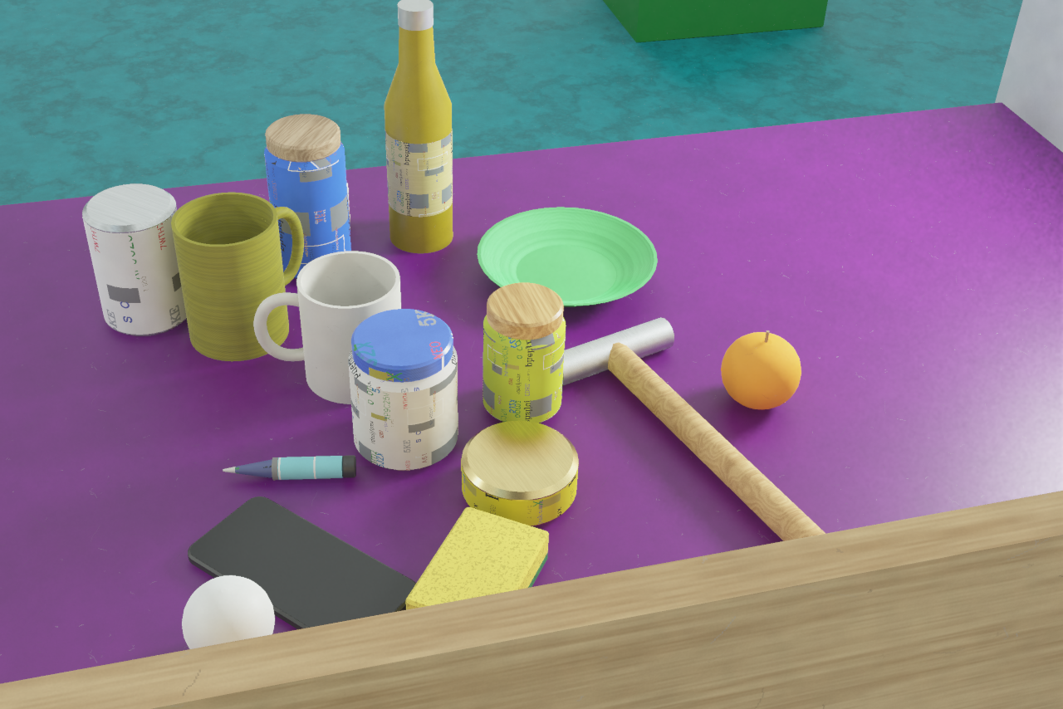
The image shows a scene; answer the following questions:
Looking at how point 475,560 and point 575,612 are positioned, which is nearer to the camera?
point 575,612

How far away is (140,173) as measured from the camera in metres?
3.162

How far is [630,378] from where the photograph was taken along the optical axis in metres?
1.026

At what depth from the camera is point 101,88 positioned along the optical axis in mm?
3524

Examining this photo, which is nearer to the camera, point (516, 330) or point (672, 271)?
point (516, 330)

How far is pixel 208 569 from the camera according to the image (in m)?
0.867

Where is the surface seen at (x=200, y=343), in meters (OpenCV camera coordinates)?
(-0.274, -0.009, 1.059)

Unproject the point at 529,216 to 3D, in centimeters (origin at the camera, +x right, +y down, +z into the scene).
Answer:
(-0.2, -13.1, 121.4)

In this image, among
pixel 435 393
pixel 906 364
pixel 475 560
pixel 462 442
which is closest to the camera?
pixel 475 560

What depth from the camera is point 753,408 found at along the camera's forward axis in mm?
1015

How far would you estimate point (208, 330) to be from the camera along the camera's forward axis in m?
1.044

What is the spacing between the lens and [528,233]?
1.207 m

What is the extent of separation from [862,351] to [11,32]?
3.399 meters

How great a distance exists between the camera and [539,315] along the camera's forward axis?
3.121 feet

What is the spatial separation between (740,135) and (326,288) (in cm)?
57.2

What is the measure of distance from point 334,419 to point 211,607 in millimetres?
251

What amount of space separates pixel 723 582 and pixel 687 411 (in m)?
0.562
